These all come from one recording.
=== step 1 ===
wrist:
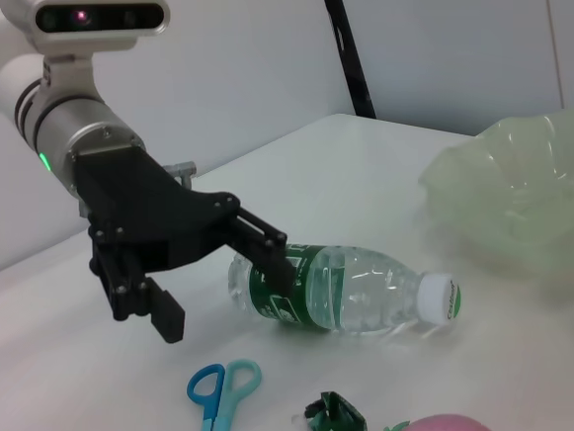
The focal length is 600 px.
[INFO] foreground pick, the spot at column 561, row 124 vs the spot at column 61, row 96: spot at column 61, row 96
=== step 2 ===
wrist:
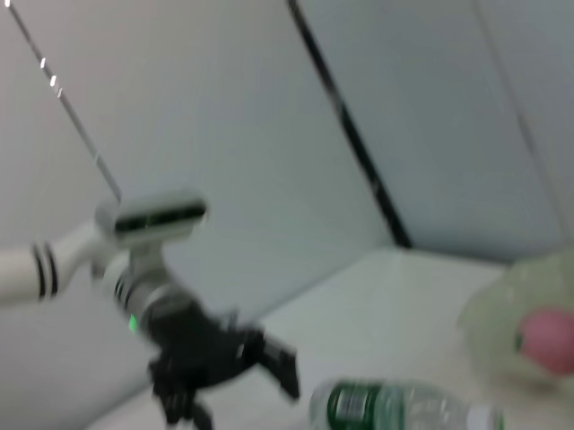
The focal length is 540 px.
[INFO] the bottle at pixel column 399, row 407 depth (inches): 18.0
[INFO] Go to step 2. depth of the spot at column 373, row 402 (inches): 18.7
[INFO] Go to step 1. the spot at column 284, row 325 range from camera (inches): 18.3
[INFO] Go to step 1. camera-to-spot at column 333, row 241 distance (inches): 22.1
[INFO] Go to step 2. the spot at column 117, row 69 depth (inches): 32.4
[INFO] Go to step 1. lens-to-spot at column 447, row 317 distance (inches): 14.7
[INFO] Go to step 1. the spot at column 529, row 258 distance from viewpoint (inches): 15.3
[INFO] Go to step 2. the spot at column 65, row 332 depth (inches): 32.5
